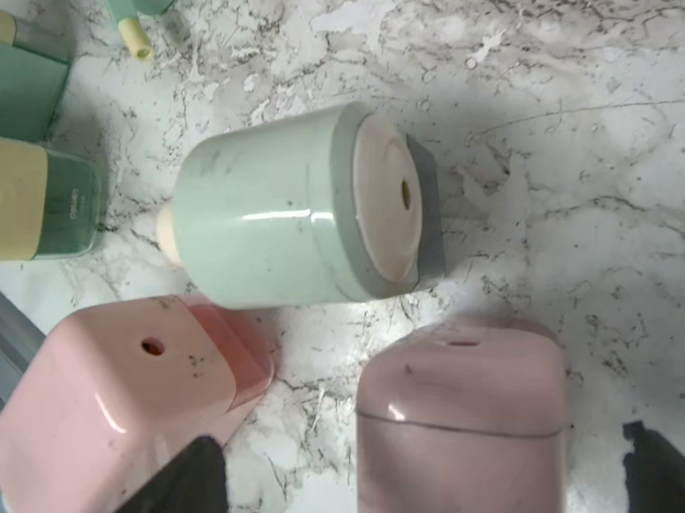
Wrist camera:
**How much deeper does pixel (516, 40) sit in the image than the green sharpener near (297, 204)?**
~52 mm

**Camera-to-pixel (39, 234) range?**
~259 mm

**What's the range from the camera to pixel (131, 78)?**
~289 mm

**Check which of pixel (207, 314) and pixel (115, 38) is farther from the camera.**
Pixel (115, 38)

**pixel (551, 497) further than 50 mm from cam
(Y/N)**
Y

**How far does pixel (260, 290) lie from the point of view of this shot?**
~139 mm

